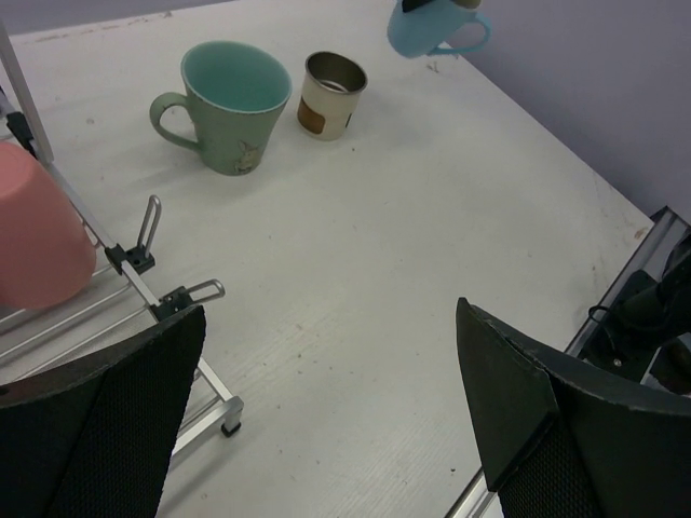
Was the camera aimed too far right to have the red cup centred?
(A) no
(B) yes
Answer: (B) yes
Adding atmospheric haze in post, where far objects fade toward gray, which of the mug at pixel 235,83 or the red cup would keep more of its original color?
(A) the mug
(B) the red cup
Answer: (B) the red cup
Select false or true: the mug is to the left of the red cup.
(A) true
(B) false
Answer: (B) false
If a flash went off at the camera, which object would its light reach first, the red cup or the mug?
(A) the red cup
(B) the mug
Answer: (A) the red cup
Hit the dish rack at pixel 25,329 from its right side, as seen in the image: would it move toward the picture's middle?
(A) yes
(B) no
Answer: (B) no
